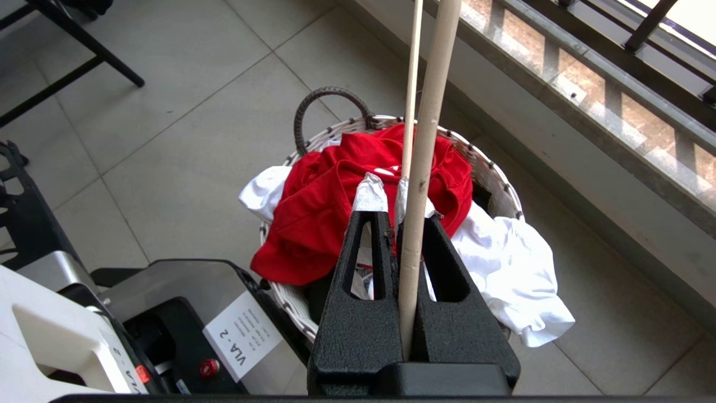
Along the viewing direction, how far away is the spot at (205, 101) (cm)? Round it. It's about 104 cm away.
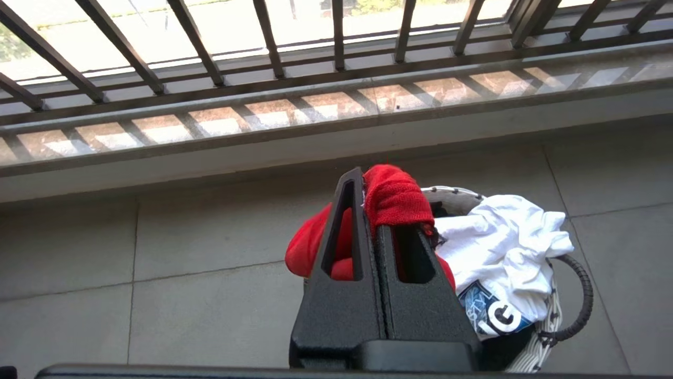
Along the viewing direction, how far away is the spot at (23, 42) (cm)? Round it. It's about 61 cm away.
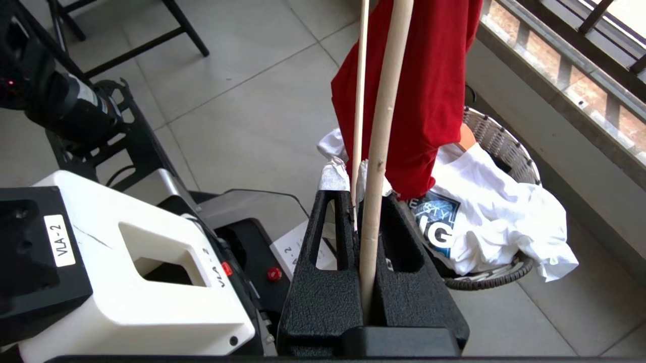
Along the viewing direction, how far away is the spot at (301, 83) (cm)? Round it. It's about 111 cm away.
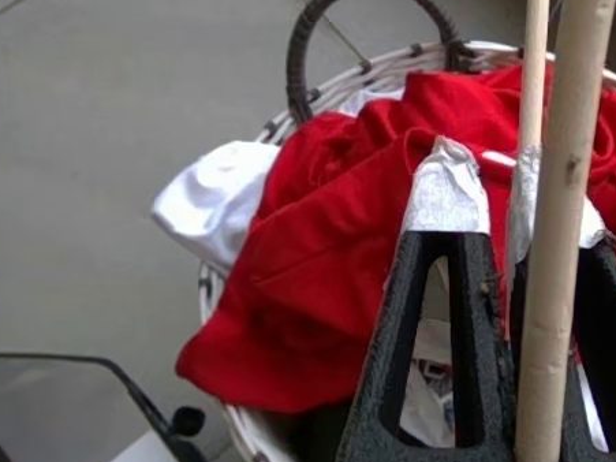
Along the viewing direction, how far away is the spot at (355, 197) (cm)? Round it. It's about 47 cm away.
